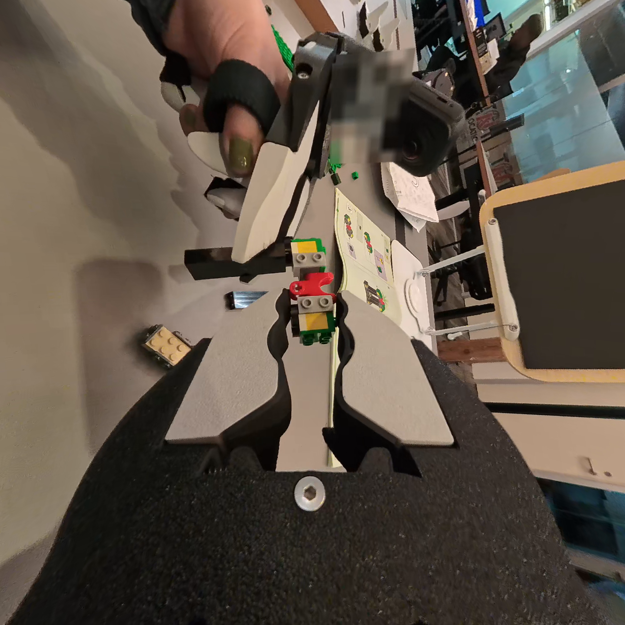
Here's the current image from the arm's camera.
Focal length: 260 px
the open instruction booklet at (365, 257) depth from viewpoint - 43.9 cm.
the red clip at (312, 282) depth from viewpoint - 12.9 cm.
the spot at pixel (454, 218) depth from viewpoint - 424.5 cm.
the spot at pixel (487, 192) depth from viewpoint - 168.5 cm.
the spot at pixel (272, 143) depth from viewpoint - 11.9 cm.
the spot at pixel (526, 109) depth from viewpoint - 404.3 cm.
